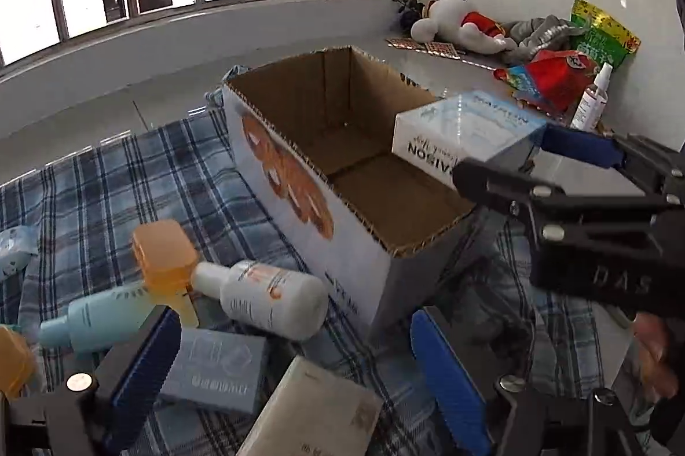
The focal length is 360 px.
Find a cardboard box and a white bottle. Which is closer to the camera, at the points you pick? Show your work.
Cardboard box: pixel (471, 124), depth: about 16.4 cm
White bottle: pixel (281, 302), depth: about 18.7 cm
Comparison: 16.4 < 18.7
Closer: cardboard box
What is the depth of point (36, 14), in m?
0.372
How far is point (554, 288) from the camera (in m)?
0.085
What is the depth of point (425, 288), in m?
0.200
